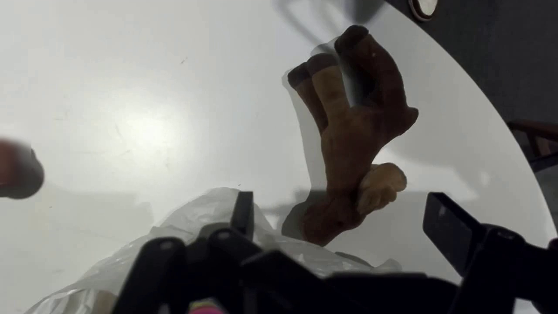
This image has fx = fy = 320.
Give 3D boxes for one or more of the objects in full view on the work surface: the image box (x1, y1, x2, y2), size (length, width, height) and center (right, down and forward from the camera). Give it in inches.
- brown plush toy: [288, 25, 418, 246], [8.1, 4.8, 2.3], [3.1, -0.9, 13.0] in

